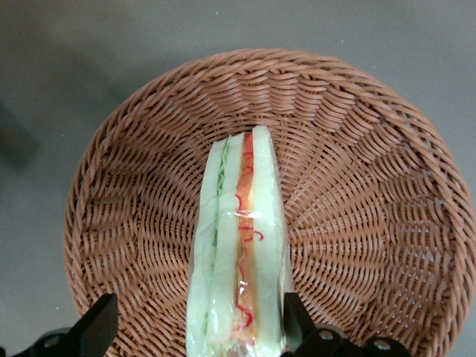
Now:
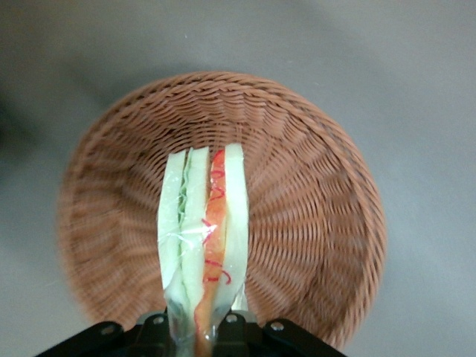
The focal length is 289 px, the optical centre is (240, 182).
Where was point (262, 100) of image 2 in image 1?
[322, 84]
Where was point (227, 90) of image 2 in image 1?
[279, 72]
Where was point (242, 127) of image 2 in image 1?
[288, 120]
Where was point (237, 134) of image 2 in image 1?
[282, 128]
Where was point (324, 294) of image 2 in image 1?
[387, 316]
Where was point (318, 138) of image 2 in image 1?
[391, 128]
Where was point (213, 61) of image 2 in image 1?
[249, 42]
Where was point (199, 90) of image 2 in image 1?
[244, 72]
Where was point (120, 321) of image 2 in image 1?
[142, 355]
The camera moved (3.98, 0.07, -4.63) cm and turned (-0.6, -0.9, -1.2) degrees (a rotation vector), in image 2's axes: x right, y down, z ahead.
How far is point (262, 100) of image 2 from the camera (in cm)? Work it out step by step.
In image 1: (322, 84)
Lens distortion: small
With the camera's turn undone = (322, 84) rotated by (0.6, 0.9, 1.2) degrees = (329, 82)
Disparity in x = 329 - 262 = 67 px
Pixels from centre = 329 - 240 = 89 px
Depth = (focal length * move right - pixels from centre * move ahead) / disparity = (289 * 3.98 - 89 * (-4.63)) / 67 = (1150.22 - (-412.07)) / 67 = 1562.29 / 67 = 23.3 cm
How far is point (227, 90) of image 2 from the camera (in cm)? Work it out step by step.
In image 1: (279, 72)
Lens distortion: small
With the camera's turn undone = (279, 72) rotated by (0.6, 0.9, 1.2) degrees = (286, 69)
Disparity in x = 286 - 227 = 59 px
Pixels from centre = 286 - 240 = 46 px
Depth = (focal length * move right - pixels from centre * move ahead) / disparity = (289 * 3.98 - 46 * (-4.63)) / 59 = (1150.22 - (-212.98)) / 59 = 1363.2 / 59 = 23.1 cm
